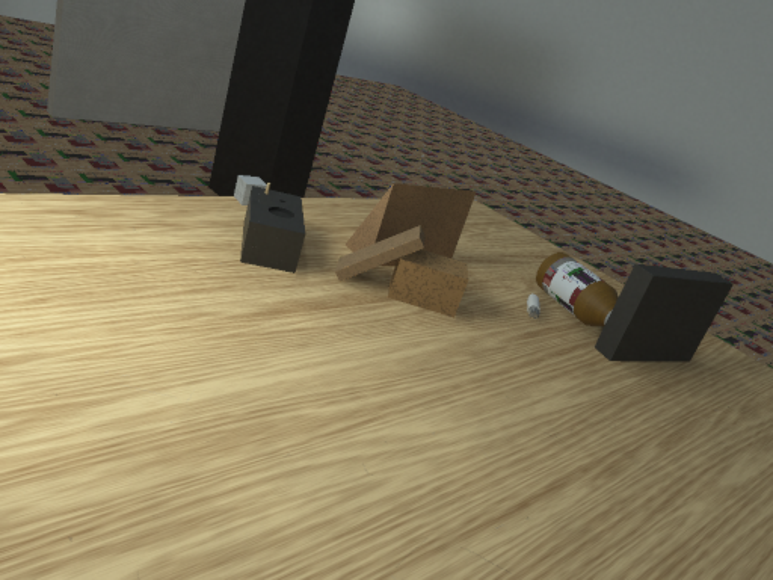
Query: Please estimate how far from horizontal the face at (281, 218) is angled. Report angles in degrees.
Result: About 5°
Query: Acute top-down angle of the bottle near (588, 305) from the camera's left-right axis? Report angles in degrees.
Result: About 64°
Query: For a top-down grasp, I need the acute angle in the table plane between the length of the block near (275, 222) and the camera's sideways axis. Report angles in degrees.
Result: About 81°
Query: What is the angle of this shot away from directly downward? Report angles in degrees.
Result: About 66°
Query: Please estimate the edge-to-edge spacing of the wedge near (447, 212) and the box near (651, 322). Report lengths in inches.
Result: About 8.5 in
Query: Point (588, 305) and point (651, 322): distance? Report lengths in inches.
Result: About 3.2 in
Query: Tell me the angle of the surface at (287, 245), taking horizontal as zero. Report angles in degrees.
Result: About 90°
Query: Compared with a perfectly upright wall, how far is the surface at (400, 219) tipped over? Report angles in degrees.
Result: About 0°
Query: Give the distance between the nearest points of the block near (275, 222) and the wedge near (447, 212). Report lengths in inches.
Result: About 2.7 in
